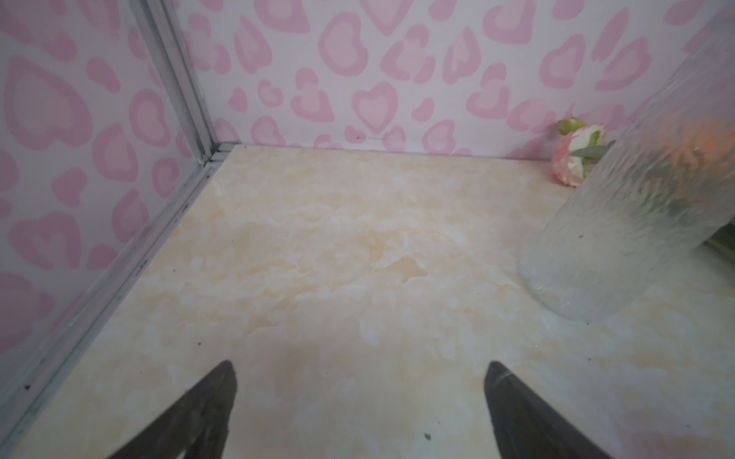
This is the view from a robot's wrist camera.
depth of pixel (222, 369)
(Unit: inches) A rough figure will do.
Approx. 3 in.
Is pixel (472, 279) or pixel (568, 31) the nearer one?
Pixel (472, 279).
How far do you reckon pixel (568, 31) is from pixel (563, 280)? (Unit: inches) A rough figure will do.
Approx. 13 in.
